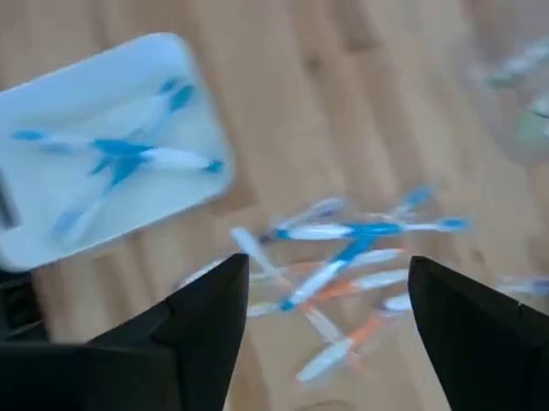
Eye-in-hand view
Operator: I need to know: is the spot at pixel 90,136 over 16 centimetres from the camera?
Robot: Yes
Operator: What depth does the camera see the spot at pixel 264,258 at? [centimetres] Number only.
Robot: 36.4
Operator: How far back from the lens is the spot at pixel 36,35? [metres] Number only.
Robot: 0.389
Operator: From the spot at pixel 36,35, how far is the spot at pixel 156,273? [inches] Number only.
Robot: 10.7
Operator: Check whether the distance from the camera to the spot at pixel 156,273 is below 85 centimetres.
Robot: Yes
